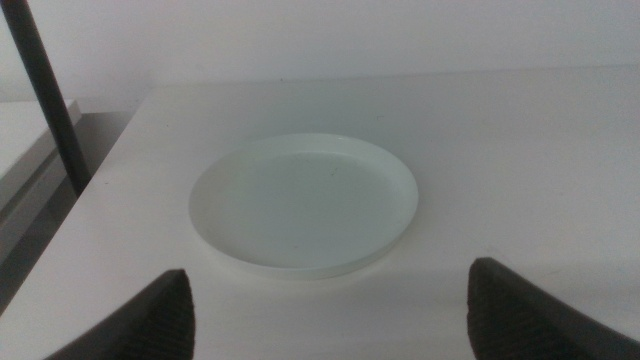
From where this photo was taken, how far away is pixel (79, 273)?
0.332 m
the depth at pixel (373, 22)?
0.595 m
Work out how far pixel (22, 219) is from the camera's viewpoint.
0.476 m
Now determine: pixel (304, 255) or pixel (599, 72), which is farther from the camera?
Pixel (599, 72)
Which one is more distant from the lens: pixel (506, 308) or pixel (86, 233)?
Pixel (86, 233)
